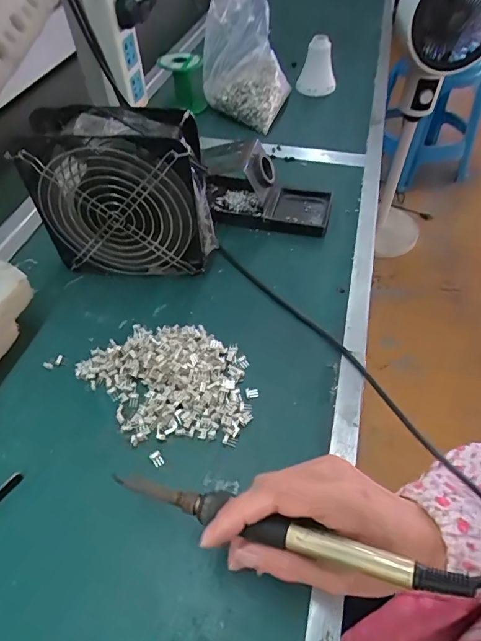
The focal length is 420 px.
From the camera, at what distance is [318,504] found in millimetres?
225

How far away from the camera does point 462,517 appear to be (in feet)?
0.86

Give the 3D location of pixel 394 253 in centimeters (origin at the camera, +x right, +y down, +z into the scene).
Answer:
(58.1, -25.4, 157.4)

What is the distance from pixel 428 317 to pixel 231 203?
1153 millimetres

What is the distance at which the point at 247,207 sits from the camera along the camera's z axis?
493mm

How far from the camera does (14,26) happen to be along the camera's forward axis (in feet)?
2.10

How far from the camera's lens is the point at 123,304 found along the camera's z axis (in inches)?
16.38

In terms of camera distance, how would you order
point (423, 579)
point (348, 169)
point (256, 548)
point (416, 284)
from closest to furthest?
point (423, 579)
point (256, 548)
point (348, 169)
point (416, 284)

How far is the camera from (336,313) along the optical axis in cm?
39.9

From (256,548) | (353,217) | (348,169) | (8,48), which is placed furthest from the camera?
(8,48)

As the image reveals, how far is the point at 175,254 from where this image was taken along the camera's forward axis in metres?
0.41

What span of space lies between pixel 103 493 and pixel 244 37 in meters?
0.61

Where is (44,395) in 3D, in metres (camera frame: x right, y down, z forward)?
(-0.167, 0.064, 0.355)

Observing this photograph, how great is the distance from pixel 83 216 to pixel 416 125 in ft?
4.42

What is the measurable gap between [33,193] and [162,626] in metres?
0.35

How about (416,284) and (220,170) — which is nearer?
(220,170)

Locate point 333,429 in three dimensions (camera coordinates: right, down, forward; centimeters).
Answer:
(7.2, 8.5, 32.5)

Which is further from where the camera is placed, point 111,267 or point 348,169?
point 348,169

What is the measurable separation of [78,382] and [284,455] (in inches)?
7.28

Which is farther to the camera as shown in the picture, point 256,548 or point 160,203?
point 160,203

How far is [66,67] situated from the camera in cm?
67.3

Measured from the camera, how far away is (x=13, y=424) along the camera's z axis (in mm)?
341

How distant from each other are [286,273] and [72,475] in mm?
265
